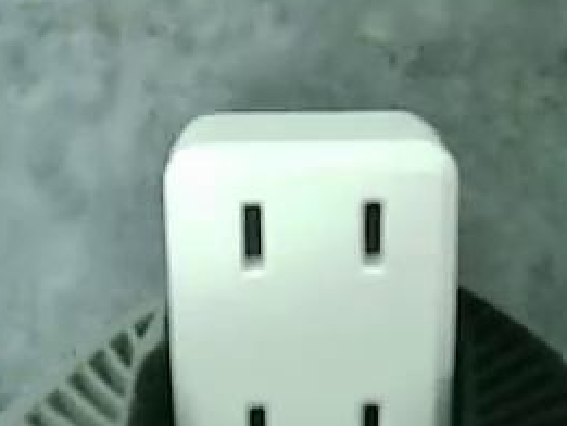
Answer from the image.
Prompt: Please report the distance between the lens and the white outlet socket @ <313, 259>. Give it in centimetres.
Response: about 10.5 centimetres

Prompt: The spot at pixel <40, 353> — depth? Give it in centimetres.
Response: about 14.5 centimetres

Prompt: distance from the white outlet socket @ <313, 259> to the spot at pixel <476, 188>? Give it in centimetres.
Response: about 4.6 centimetres

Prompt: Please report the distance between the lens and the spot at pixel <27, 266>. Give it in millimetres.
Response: about 141 millimetres

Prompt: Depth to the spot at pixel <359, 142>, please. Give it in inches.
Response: about 4.0 inches

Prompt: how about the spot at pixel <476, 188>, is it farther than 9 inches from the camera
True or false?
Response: false

